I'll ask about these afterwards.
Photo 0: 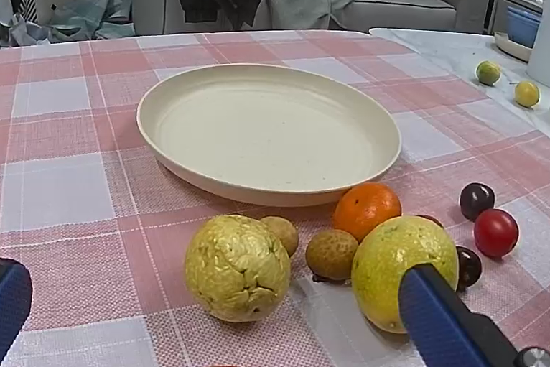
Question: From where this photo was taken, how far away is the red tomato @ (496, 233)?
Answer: The range from the camera to the red tomato @ (496, 233) is 219 mm.

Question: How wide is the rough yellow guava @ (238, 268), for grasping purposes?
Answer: Edge to edge, the rough yellow guava @ (238, 268) spans 46 mm.

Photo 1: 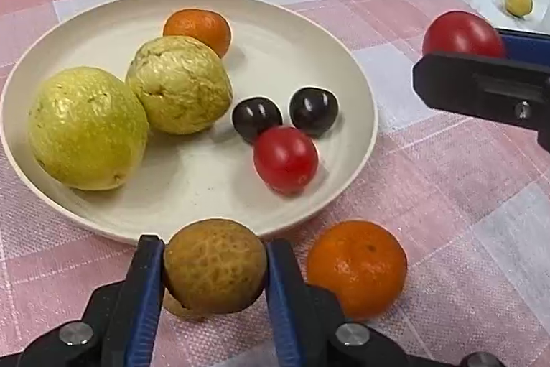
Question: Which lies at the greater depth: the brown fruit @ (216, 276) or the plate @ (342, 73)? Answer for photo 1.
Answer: Measured from the camera, the farther of the brown fruit @ (216, 276) and the plate @ (342, 73) is the plate.

